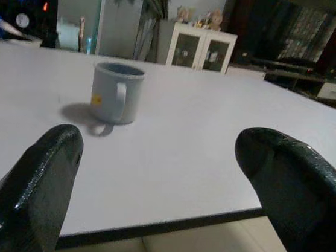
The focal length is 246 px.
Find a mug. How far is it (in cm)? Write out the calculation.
Pixel: (116, 92)
Edge pixels: (91, 87), (138, 99)
Span in the image = √((138 - 91)² + (99 - 87)²) = 49 px
Actual span ≈ 7.2 cm
Distance = focal length · actual span / span in the image = 246 · 7.2 / 49 = 36.1 cm
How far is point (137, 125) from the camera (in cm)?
38.9
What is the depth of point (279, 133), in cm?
8.5
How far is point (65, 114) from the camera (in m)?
0.37
